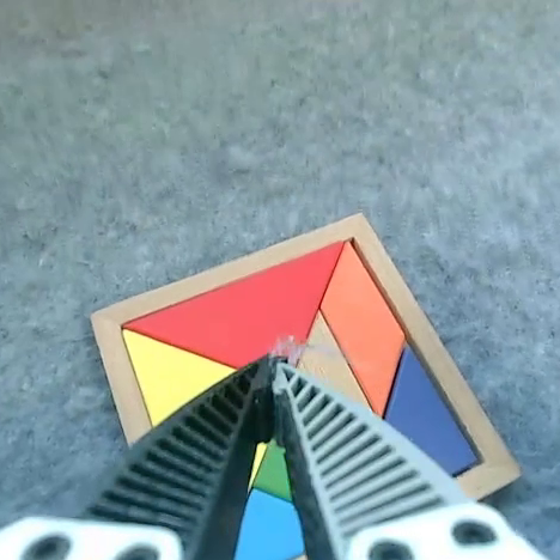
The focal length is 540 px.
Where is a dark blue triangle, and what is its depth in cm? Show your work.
Position in the image: (430, 412)
Edge pixels: (395, 377), (456, 474)
Span in the image = √((456 - 395)² + (474 - 377)²) = 115 px
Real span ≈ 4.0 cm
Depth = focal length × real span / span in the image = 540 × 4.0 / 115 = 18.8 cm
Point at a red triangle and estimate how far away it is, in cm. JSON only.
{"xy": [244, 311], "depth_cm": 21.8}
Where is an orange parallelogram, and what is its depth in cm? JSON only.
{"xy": [363, 324], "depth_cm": 21.6}
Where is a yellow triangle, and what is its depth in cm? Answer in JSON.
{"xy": [166, 375], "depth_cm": 20.5}
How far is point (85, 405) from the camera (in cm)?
20.9
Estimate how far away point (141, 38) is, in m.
0.314
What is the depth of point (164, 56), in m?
0.307
